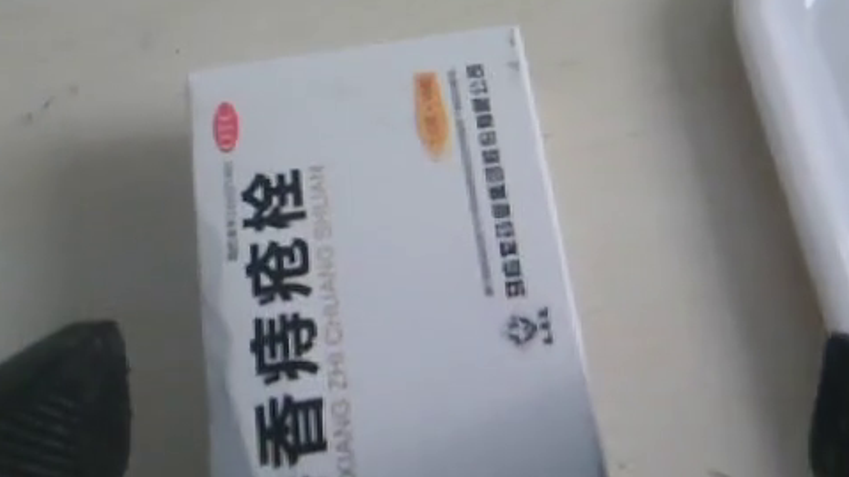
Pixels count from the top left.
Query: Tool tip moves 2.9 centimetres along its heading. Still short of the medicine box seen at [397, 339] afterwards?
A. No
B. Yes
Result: A
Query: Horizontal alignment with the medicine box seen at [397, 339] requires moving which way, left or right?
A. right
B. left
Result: B
